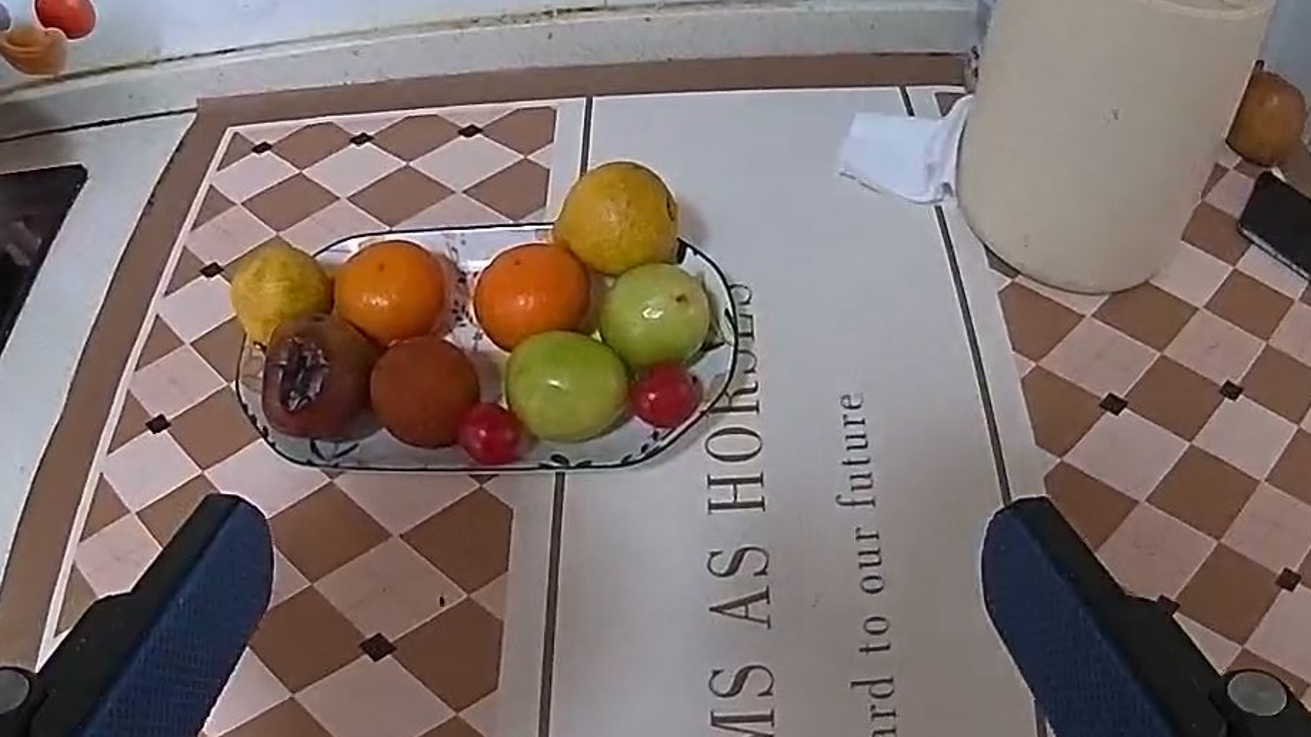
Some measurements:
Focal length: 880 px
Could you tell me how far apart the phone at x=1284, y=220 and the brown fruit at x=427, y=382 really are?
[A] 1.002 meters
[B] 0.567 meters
B

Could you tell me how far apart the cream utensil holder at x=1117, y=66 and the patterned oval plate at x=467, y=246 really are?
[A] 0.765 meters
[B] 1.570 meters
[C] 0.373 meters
C

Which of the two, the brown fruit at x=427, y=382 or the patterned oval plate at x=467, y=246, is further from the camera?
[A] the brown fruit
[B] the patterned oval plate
B

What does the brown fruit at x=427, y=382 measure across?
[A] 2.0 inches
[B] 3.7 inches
A

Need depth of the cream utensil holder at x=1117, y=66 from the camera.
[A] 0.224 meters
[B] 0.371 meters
B

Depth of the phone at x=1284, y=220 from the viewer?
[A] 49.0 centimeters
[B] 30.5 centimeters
A

